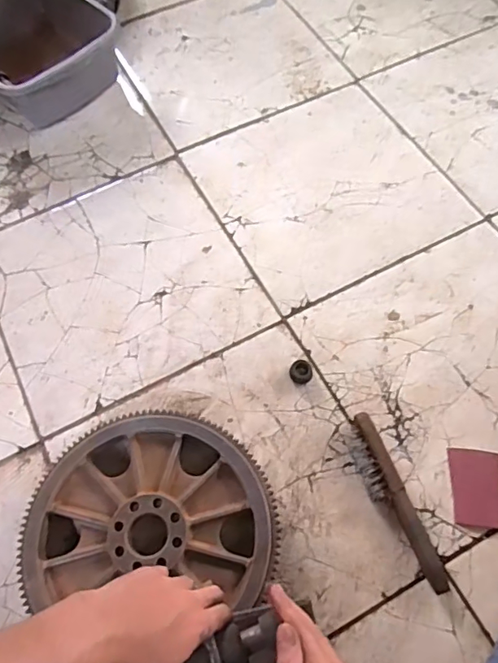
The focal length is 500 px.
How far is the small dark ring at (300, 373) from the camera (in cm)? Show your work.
Edges: (301, 359), (301, 385)
Real span across the line of sight ≈ 3.9 cm
Apparent span = 385 - 359 = 26 px
Depth = focal length * real span / apparent span = 500 * 3.9 / 26 = 75.0 cm
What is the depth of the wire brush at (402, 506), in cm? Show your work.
Edges: (353, 419), (439, 595)
Real span across the line of sight ≈ 25.9 cm
Apparent span = sqrt((439 - 353)^2 + (595 - 419)^2) = 196 px
Depth = focal length * real span / apparent span = 500 * 25.9 / 196 = 66.1 cm
